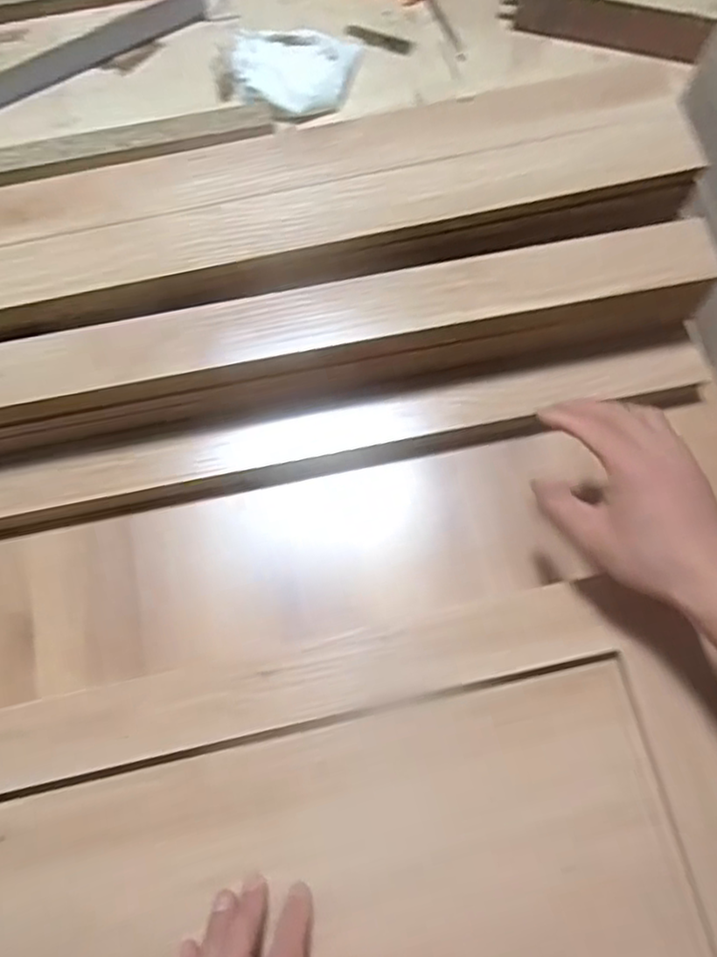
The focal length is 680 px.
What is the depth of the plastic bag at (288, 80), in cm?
69.4
